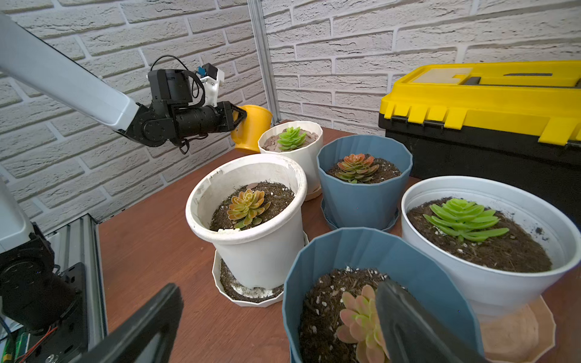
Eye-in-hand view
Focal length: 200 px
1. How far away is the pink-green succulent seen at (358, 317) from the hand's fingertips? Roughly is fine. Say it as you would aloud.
eleven centimetres
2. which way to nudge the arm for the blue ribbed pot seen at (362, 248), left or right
right
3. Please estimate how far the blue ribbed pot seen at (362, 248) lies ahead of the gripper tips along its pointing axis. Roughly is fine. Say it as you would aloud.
ten centimetres
